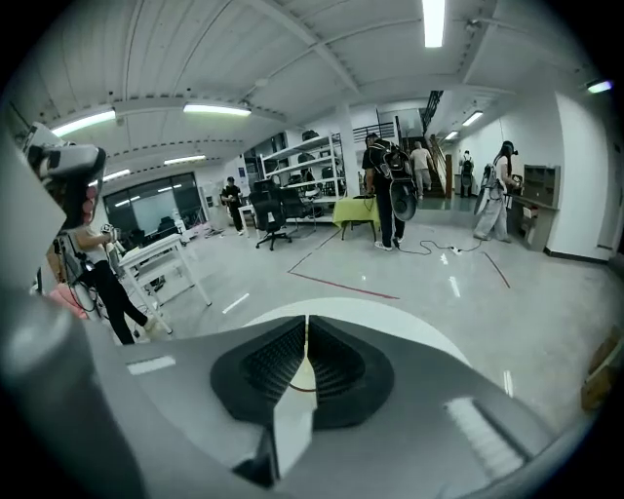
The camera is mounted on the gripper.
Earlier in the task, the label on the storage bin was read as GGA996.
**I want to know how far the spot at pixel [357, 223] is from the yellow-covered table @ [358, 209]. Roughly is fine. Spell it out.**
Four feet

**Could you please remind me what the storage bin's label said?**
The storage bin's label read GGA996.

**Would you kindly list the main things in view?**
People, tables, shelves, office chairs, stairs, ceiling lights, gripper jaws

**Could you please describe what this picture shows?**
A wide fisheye view from a gripper shows a bright indoor workspace with several people standing around, some wearing backpack-like gear, among tables, shelves and office chairs.

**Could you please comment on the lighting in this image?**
The room is lit by bright ceiling lights, while the corners of the image are dark.

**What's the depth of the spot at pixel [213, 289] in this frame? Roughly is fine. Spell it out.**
Six feet

